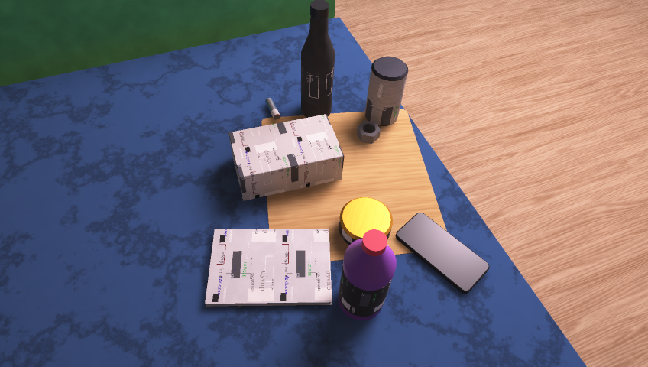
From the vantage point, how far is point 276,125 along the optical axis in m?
0.818

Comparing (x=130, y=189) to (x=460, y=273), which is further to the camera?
(x=130, y=189)

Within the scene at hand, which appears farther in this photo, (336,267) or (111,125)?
(111,125)

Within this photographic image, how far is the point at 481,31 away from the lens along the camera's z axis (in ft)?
7.799

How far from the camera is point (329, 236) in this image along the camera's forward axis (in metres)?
0.764

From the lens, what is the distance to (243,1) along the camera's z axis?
1.067 m

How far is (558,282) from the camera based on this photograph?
1551 mm

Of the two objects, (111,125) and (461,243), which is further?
(111,125)

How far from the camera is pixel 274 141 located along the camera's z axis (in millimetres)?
797

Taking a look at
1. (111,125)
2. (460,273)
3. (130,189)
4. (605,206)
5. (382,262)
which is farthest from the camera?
(605,206)

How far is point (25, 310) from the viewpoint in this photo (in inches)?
26.49

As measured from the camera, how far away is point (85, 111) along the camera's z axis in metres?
0.915

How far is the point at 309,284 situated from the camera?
0.702 m

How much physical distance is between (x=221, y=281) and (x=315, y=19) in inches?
17.27

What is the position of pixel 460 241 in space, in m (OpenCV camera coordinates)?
(0.223, 0.094, 0.769)

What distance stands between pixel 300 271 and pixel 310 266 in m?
0.017

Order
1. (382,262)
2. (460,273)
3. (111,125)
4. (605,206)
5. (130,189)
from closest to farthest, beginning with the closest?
(382,262) → (460,273) → (130,189) → (111,125) → (605,206)

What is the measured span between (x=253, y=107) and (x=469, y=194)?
42.66 inches

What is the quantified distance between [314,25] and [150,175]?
0.383 m

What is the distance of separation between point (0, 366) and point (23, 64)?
0.640m

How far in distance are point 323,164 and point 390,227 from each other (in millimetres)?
152

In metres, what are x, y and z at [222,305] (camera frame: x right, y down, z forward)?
(-0.148, 0.178, 0.686)

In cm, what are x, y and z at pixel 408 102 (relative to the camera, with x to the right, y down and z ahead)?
(36.7, -35.4, 204.6)
